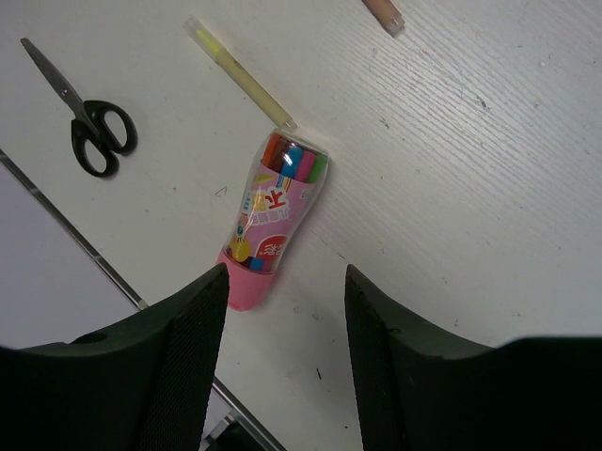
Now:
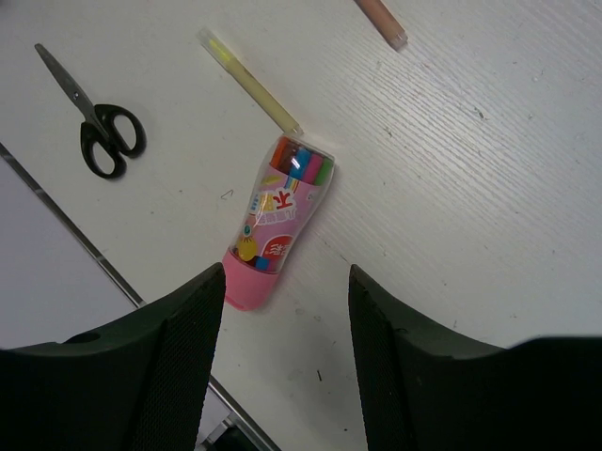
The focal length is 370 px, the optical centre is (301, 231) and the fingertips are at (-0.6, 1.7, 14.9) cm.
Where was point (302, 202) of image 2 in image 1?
[295, 201]
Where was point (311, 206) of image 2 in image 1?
[305, 204]
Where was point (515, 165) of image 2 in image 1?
[520, 157]
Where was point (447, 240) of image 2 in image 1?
[447, 236]
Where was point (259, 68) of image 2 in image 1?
[249, 58]
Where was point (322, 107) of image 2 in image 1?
[315, 99]
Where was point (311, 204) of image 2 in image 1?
[305, 202]
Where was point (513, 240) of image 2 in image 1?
[517, 235]
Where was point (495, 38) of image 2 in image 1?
[498, 20]
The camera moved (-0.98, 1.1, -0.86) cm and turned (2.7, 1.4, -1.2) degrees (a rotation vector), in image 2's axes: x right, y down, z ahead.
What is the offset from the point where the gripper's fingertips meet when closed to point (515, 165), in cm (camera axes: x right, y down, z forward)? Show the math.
Match in image 1: (520, 157)
Lens distortion: small
Corrected for the turn = (520, 157) rotated by (-2.7, -1.4, 1.2) degrees = (508, 180)
Disparity in y = 180 - 165 = 15 px
Pixels from centre = 180 - 231 = -51 px
Depth = (focal length * move down - pixels from centre * move ahead) / disparity = (370 * 1.1 - (-51) * (-0.86)) / 15 = (407 - 43.86) / 15 = 363.14 / 15 = 24.2 cm
Right of the camera ~ 14.2 cm
Down from the camera ~ -4.3 cm
From the fingertips = (right, down, depth) - fingertips = (14.2, -4.3, 24.2) - (-0.6, 1.7, 14.9) = (14.8, -6.0, 9.3) cm
If I closed now, would that point be between the fingertips? no
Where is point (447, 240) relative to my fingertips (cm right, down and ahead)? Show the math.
Match in image 1: (447, 236)
Lens distortion: small
Corrected for the turn = (447, 236) rotated by (-2.7, -1.4, 1.2) degrees = (437, 256)
Disparity in y = 256 - 240 = 16 px
Pixels from centre = 256 - 231 = 25 px
Depth = (focal length * move down - pixels from centre * move ahead) / disparity = (370 * 1.1 - 25 * (-0.86)) / 16 = (407 - (-21.5)) / 16 = 428.5 / 16 = 26.8 cm
Right of the camera = (x - centre x) * depth / focal length = (447 - 301) * 26.8 / 370 = 10.6 cm
Down from the camera = (y - centre y) * depth / focal length = (240 - 231) * 26.8 / 370 = 0.7 cm
From the fingertips = (right, down, depth) - fingertips = (10.6, 0.7, 26.8) - (-0.6, 1.7, 14.9) = (11.2, -1.0, 11.9) cm
If I closed now, would that point be between the fingertips? no
